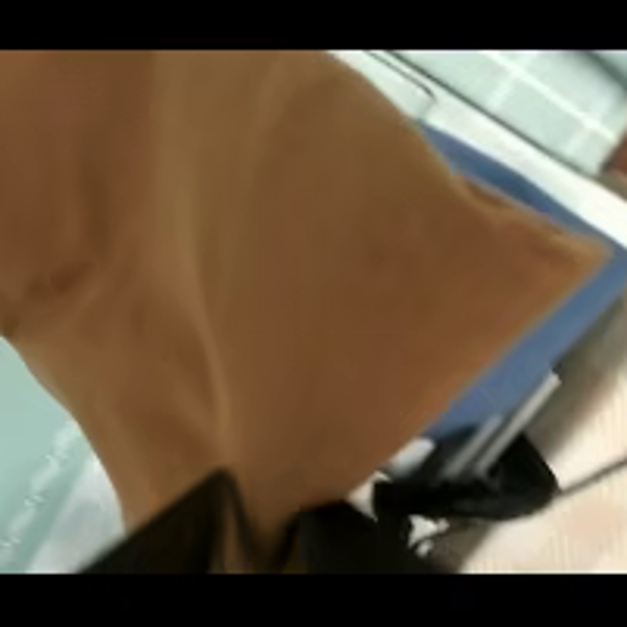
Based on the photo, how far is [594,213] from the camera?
1.466 feet

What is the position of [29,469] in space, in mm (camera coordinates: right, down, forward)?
(-182, 100, 442)

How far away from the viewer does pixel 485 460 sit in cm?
48.0

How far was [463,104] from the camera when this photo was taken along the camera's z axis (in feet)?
1.36

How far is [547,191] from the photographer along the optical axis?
43.9 cm

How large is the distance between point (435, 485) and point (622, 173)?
0.732ft

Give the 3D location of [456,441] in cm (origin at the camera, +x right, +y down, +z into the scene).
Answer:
(9.3, 8.4, 47.2)

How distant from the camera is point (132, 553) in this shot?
0.13 m

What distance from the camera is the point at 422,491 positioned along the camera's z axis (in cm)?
48.1

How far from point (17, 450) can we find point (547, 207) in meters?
0.36

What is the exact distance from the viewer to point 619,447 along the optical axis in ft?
1.64

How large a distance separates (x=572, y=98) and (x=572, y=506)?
0.898ft

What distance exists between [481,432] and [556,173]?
16.6cm

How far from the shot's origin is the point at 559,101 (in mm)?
424

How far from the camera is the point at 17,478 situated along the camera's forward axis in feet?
1.45

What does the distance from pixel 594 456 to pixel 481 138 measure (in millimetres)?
232

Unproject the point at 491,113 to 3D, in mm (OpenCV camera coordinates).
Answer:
(99, -112, 420)

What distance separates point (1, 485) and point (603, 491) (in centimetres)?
40.8
